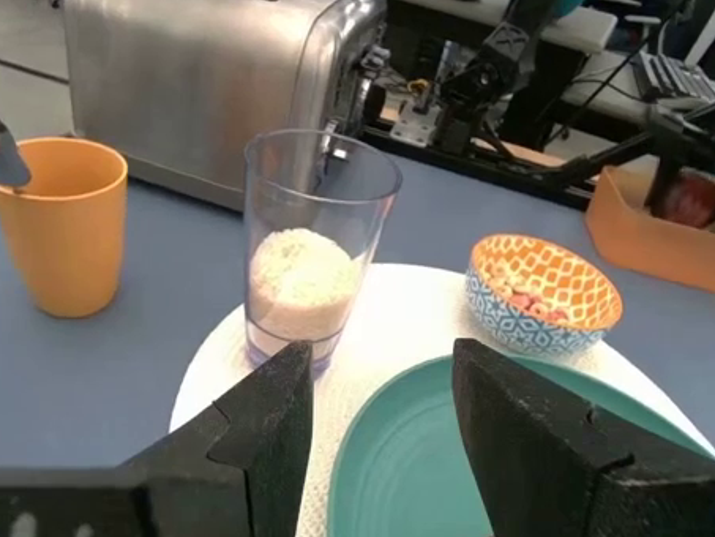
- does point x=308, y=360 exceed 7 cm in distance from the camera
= yes
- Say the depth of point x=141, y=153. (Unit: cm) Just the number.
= 47
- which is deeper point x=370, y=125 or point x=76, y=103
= point x=370, y=125
